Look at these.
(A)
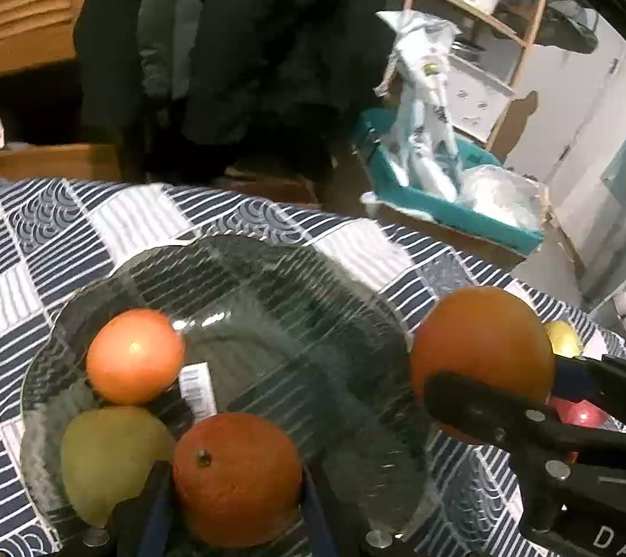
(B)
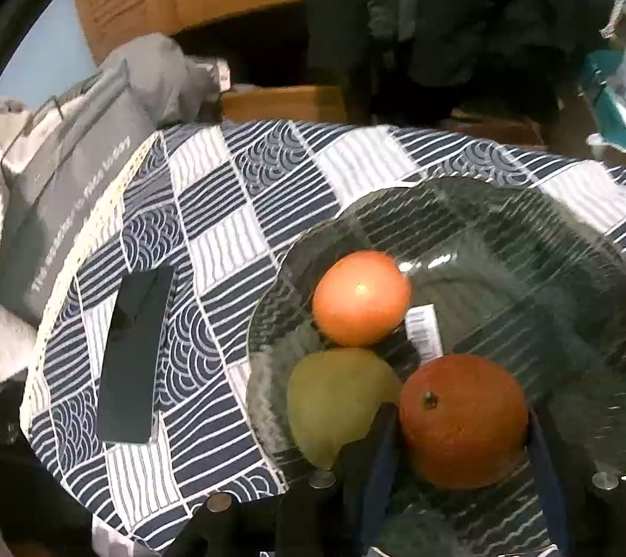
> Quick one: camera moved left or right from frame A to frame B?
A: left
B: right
A
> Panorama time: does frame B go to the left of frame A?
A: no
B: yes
B
